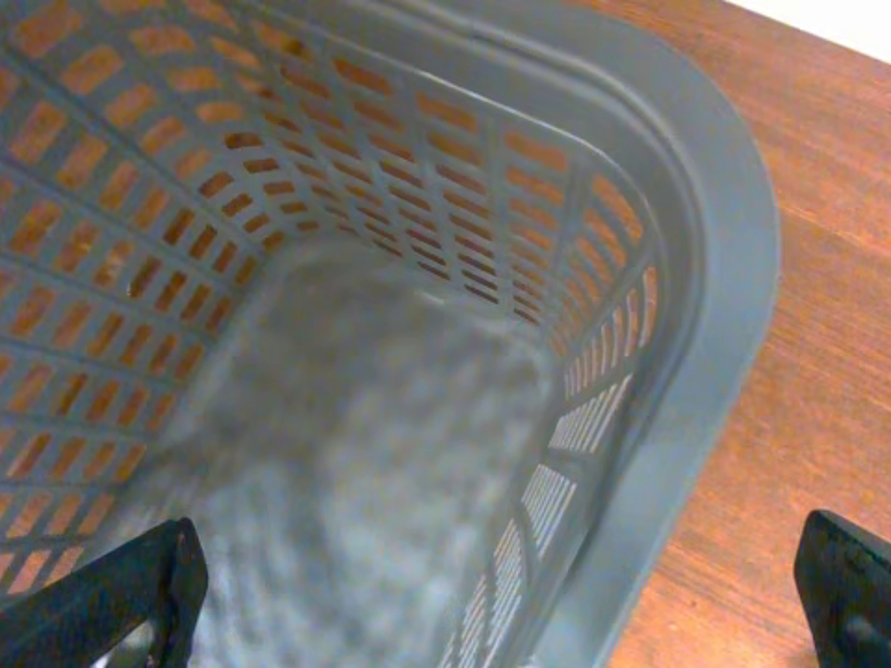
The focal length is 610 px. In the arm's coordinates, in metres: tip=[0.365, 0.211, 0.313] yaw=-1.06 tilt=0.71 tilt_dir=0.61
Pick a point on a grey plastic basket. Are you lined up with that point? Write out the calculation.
Grey plastic basket: pixel (154, 138)
Where the gripper would land if lowered straight down: (544, 502)
Gap right in the image ≈ -0.188 m
Gap up in the image ≈ 0.176 m
Image right, in the arm's axes = (cos(yaw), sin(yaw)) = (cos(-1.06), sin(-1.06)) = (0.489, -0.872)
Image up, in the arm's axes = (-sin(yaw), cos(yaw)) = (0.872, 0.489)
Move = gap right · image right + gap up · image up = -0.188 · (0.489, -0.872) + 0.176 · (0.872, 0.489) = (0.062, 0.250) m
New position = tip + move = (0.365, 0.211) + (0.062, 0.250) = (0.427, 0.461) m
Length of the move = √(0.062² + 0.250²) = 0.258 m
Lined up (within 0.02 m)? 0.258 ≥ 0.02, so no
